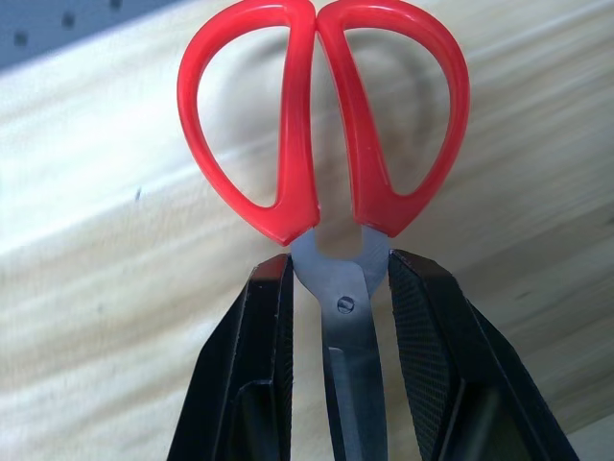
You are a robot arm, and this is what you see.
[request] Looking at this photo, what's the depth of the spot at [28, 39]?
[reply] 18.0 centimetres.
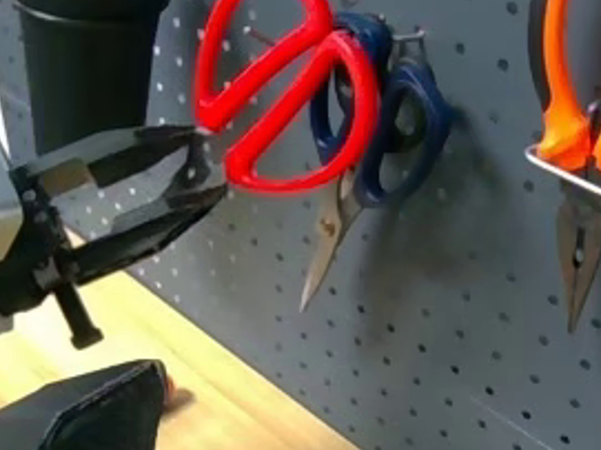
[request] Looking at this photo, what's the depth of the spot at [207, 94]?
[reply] 44.8 centimetres.
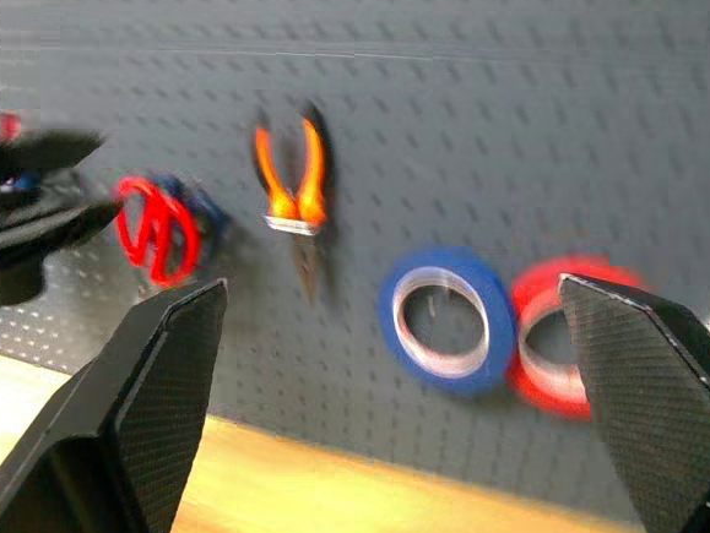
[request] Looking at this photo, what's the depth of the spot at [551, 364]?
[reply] 36.9 centimetres.
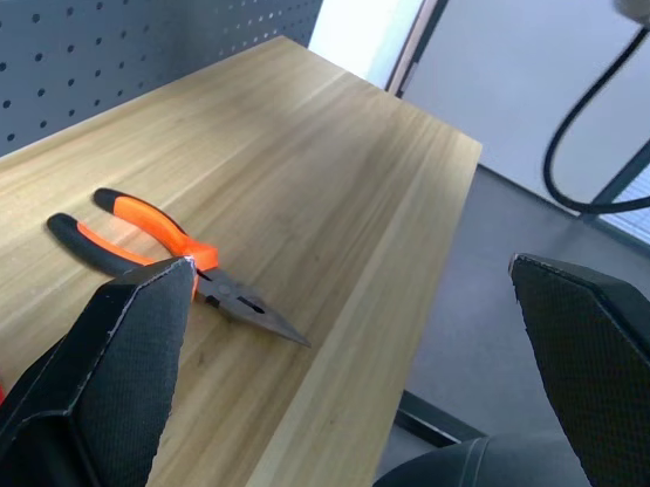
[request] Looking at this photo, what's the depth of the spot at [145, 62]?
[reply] 36.5 centimetres.
